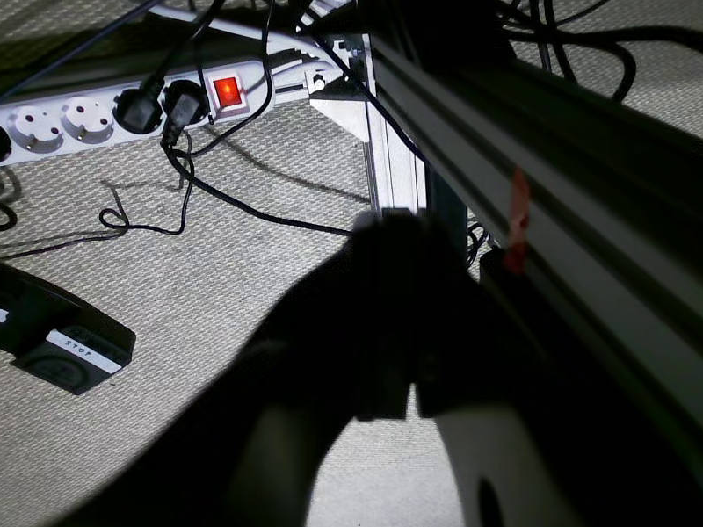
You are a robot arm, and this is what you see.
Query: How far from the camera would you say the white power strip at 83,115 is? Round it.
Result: about 45 cm
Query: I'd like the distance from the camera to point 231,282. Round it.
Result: about 68 cm
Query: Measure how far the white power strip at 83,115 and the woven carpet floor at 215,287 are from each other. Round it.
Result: about 29 cm
